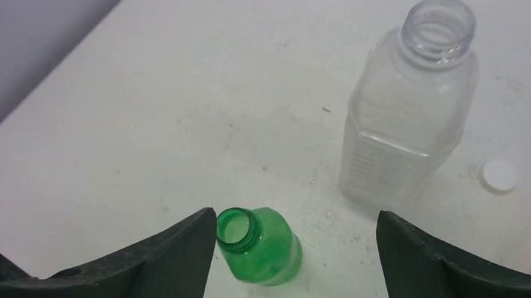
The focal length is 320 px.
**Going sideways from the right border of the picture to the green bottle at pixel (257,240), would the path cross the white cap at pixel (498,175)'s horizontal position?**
Yes.

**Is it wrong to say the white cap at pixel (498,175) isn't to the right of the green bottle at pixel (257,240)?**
Yes.

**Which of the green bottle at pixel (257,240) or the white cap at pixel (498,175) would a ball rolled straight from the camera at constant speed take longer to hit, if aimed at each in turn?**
The white cap.

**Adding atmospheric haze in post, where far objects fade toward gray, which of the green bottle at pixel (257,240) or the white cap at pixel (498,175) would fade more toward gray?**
The white cap.

